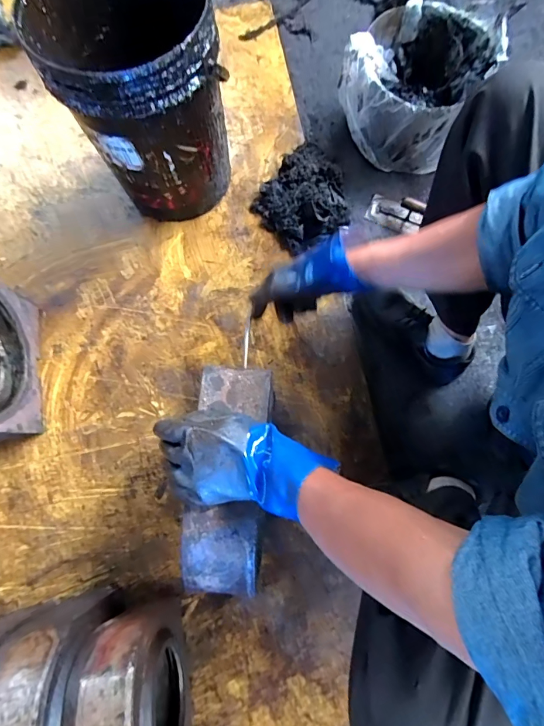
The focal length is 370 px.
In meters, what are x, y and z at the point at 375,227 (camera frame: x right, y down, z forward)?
(0.251, -0.328, 0.890)

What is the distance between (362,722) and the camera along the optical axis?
0.333 meters

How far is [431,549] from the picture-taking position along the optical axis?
236 mm

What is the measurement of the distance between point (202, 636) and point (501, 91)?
37.55 inches

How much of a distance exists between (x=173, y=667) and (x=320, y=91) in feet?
4.288

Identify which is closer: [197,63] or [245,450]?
[245,450]

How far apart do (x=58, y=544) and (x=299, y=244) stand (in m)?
0.802

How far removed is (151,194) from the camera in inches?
31.71

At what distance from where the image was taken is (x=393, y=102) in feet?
2.474

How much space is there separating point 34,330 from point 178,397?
359 mm

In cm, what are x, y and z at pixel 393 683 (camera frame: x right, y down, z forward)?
(10.8, 28.4, 33.4)

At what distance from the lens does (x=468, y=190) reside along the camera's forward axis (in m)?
0.481

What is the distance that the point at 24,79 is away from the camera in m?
1.009

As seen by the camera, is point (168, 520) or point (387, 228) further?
point (387, 228)

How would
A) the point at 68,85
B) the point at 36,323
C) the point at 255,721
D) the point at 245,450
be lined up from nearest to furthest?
1. the point at 245,450
2. the point at 68,85
3. the point at 255,721
4. the point at 36,323

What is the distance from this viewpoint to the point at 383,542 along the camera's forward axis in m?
0.260

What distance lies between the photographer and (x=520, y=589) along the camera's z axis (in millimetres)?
177

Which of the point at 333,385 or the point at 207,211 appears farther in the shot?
the point at 207,211

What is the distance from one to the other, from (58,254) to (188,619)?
0.839 meters

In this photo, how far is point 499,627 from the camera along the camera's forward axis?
0.585ft

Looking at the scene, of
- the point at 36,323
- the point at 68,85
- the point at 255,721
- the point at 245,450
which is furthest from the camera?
the point at 36,323

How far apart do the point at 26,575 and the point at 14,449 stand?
24.3 cm

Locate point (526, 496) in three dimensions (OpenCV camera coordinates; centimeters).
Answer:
(22.9, 11.9, 33.3)
